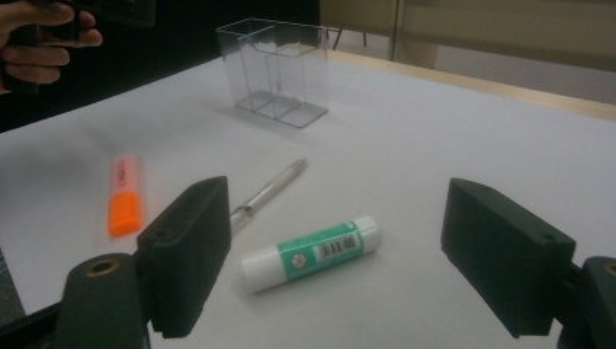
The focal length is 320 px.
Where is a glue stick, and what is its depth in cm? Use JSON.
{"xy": [304, 255], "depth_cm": 20.9}
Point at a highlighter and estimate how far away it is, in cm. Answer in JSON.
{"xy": [122, 220], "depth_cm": 25.9}
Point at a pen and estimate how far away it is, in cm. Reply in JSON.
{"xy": [247, 208], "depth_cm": 27.4}
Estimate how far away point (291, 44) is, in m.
0.393
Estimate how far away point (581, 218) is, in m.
0.244
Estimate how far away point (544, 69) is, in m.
2.111
